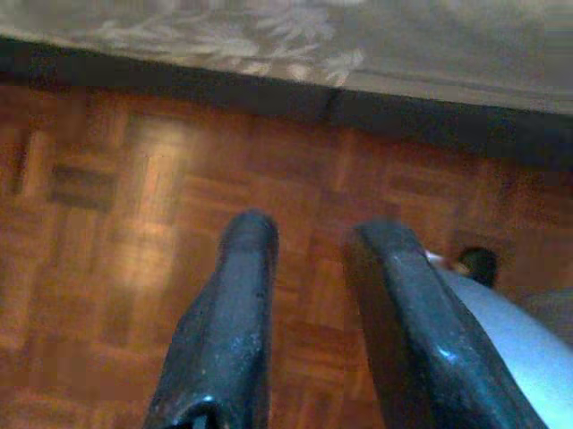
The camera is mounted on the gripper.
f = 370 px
Depth-wise, the surface at <320, 210> or the surface at <507, 71>: which comes first?
A. the surface at <320, 210>
B. the surface at <507, 71>
=> B
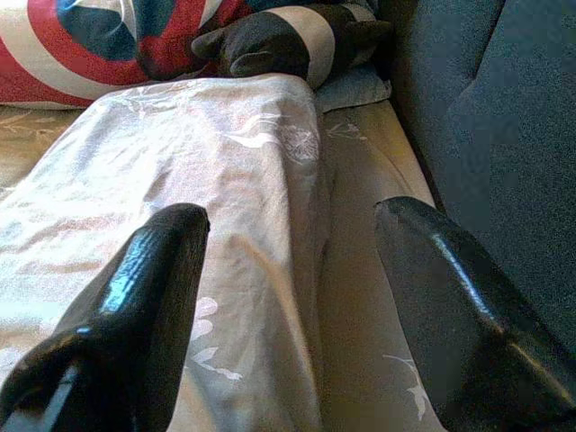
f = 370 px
Depth-wise, the surface at <297, 315> or the surface at <13, 211>: which comes first?
A. the surface at <297, 315>
B. the surface at <13, 211>
=> A
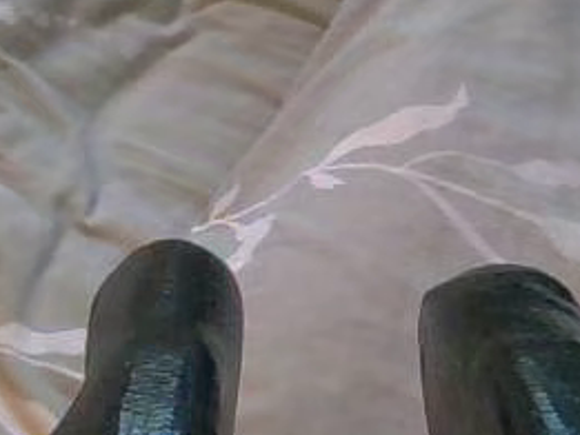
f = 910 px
Depth-wise, the surface at <143, 107> or the surface at <394, 433>: which comes first?
A. the surface at <394, 433>
B. the surface at <143, 107>
=> A
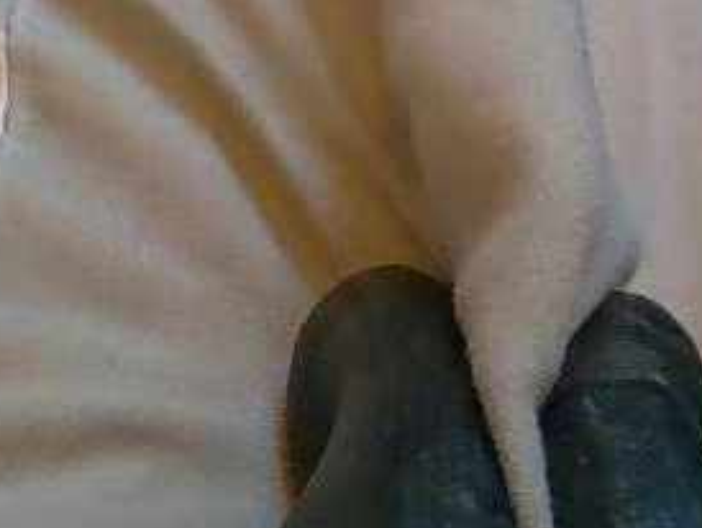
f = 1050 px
Depth-wise, the surface at <536, 19> or the surface at <544, 452>: which comes first?
A. the surface at <544, 452>
B. the surface at <536, 19>
=> A
